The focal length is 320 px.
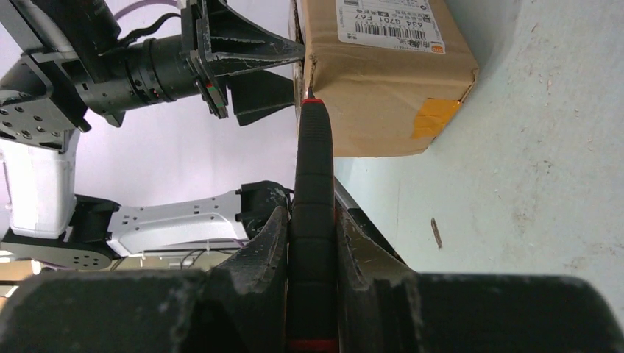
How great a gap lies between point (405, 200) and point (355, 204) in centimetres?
13.0

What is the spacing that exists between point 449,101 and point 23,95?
0.347m

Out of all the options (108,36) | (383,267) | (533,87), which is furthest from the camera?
(108,36)

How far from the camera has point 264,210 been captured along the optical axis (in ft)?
1.536

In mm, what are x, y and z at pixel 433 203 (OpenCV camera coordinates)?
(107, 24, 285)

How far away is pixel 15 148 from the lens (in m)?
0.306

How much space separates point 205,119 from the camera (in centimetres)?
73.3

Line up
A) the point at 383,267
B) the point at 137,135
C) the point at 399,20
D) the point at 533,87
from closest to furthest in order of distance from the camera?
the point at 383,267
the point at 533,87
the point at 399,20
the point at 137,135

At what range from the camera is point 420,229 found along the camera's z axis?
30.2 cm

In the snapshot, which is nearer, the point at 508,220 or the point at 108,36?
the point at 508,220

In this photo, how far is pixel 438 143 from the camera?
0.924ft

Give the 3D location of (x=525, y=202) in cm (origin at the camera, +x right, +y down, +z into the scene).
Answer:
(13.2, 1.6, 19.7)

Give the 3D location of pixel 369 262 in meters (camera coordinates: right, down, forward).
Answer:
(0.015, 0.024, 0.087)

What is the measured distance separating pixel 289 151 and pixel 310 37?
2.006ft

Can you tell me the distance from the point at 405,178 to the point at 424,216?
51mm

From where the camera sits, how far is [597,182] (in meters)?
0.158

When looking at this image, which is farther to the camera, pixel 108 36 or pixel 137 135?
pixel 137 135

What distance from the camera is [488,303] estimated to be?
0.118 feet

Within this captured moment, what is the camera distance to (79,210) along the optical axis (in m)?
0.460

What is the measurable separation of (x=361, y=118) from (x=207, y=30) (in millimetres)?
147

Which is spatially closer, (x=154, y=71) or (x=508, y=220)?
(x=508, y=220)

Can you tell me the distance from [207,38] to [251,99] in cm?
7.5

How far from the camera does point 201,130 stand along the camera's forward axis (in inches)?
29.14
